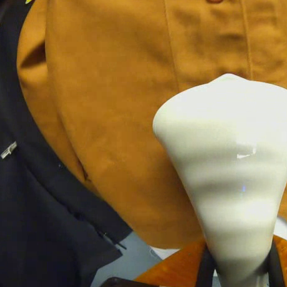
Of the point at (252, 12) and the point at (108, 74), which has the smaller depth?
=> The point at (252, 12).
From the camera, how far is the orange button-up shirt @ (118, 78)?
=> 18.4cm.
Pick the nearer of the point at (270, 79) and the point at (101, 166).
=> The point at (270, 79).
